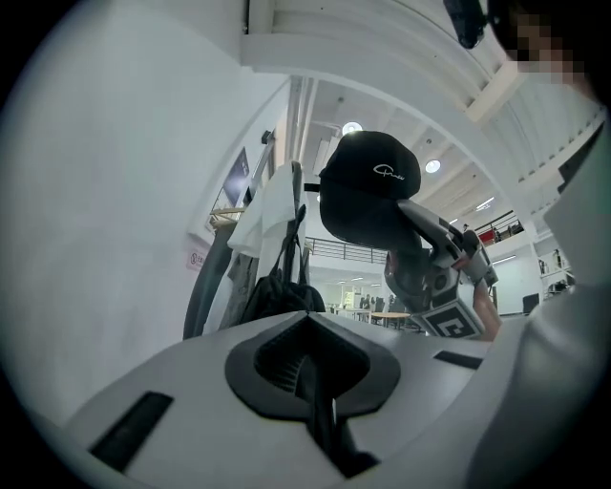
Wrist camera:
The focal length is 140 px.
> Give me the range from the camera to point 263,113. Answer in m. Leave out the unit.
1.24
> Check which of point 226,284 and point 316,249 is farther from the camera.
point 316,249
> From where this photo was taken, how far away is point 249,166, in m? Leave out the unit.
1.29
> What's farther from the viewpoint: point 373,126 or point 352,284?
point 352,284
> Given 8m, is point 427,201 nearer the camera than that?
Yes.
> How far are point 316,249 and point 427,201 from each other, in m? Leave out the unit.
5.64
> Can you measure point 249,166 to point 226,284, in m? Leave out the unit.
1.28
